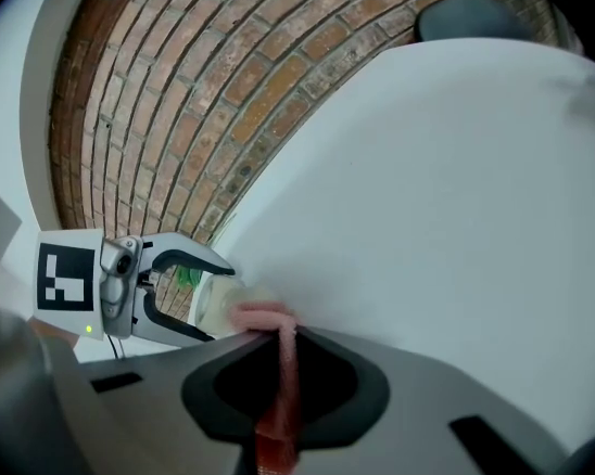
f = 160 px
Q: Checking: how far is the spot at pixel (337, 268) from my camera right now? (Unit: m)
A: about 0.110 meters
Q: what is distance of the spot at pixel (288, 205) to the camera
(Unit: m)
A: about 0.210 meters
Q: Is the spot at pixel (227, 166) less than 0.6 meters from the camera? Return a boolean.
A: true
